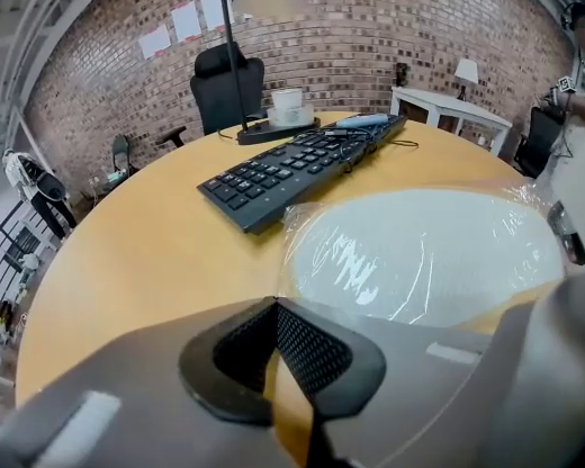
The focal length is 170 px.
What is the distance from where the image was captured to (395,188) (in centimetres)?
19.0

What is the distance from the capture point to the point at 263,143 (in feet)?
1.057

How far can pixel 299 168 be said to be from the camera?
0.179 metres

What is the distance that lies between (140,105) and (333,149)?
2.089 m

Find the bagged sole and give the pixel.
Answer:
(423, 251)

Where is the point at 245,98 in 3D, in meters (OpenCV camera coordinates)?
(-0.276, -0.841, 0.835)

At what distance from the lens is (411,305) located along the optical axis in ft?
0.368

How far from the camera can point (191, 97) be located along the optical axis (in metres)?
1.056

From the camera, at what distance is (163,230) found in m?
0.179

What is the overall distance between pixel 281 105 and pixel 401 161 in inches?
10.84

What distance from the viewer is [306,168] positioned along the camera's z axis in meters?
0.180

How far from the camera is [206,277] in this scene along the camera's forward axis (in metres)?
0.135

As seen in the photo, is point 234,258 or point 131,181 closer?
point 234,258

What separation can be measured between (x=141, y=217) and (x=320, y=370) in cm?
29.2

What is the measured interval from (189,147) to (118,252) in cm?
35.7

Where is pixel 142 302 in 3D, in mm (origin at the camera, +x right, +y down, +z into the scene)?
(-137, 67, 119)

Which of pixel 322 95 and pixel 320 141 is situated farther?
pixel 322 95

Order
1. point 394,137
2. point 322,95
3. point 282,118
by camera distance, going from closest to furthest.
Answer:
1. point 394,137
2. point 282,118
3. point 322,95
